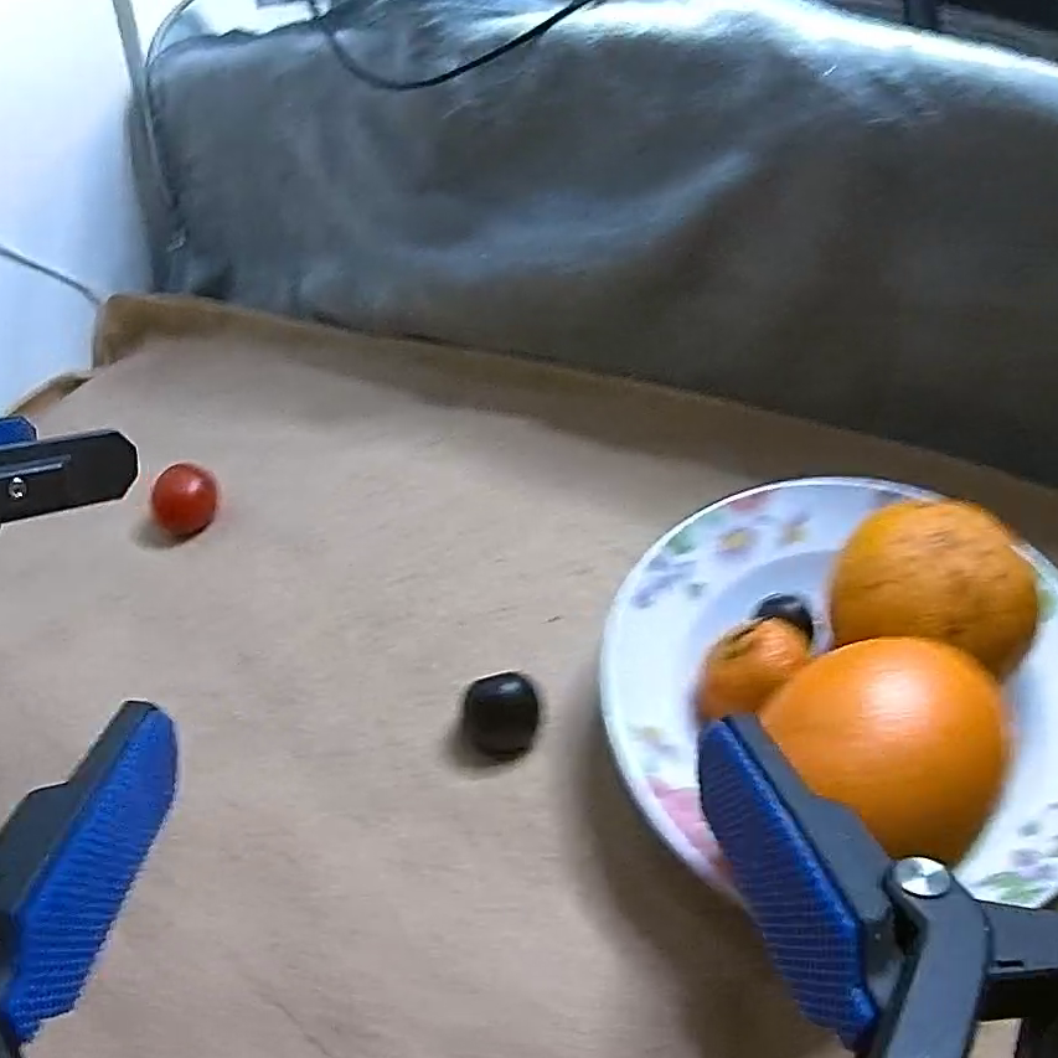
**Question:** For my lab report, what is the width of the dark plum @ (501, 713), in inches? Roughly is fine.
**Answer:** 1 inch

**Question:** Of the two, the mandarin @ (755, 667) and the red cherry tomato @ (185, 500), which is closest to the camera?
**Answer:** the mandarin

**Question:** Camera-to-dark plum @ (501, 713) range, in inches? Roughly is fine.
**Answer:** 9 inches

